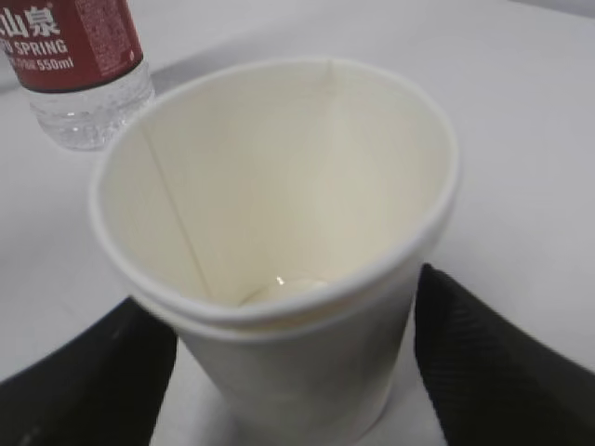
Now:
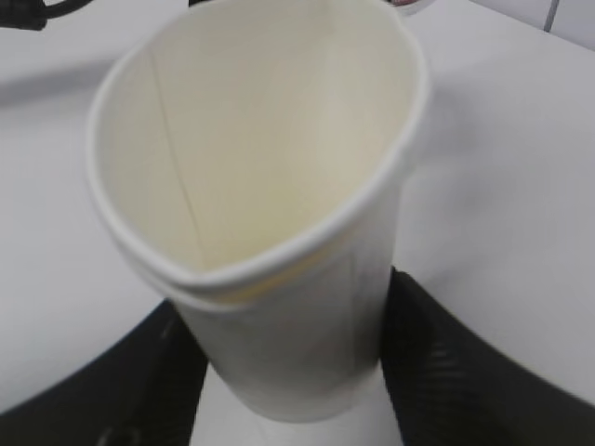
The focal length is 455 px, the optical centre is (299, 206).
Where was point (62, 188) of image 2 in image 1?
out of view
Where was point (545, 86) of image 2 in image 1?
out of view
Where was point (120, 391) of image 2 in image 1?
on the gripper
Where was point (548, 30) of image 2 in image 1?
out of view
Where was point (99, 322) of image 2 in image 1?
out of view
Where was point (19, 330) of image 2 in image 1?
out of view
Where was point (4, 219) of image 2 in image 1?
out of view
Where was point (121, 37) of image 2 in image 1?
out of view
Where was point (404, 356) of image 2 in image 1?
on the gripper
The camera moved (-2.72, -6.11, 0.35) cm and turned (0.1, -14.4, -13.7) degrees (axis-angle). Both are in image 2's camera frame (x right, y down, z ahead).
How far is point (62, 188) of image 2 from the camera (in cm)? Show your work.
Same point in image 1: out of view, so can't triangulate
Estimated depth ≈ 31.1 cm
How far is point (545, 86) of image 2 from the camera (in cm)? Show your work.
Same point in image 1: out of view, so can't triangulate
Estimated depth ≈ 36.2 cm
